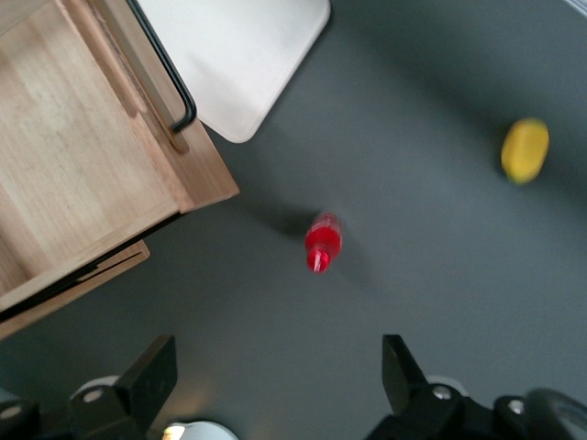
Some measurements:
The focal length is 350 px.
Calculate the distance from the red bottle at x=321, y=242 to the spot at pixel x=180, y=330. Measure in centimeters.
40.1 centimeters.
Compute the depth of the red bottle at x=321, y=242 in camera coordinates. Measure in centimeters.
46.6 centimeters.
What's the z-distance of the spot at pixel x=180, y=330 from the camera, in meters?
0.700 meters.
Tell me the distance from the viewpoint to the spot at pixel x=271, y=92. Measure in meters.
0.568 meters.
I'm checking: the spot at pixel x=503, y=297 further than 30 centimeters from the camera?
Yes.
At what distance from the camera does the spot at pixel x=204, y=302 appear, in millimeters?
677 millimeters.
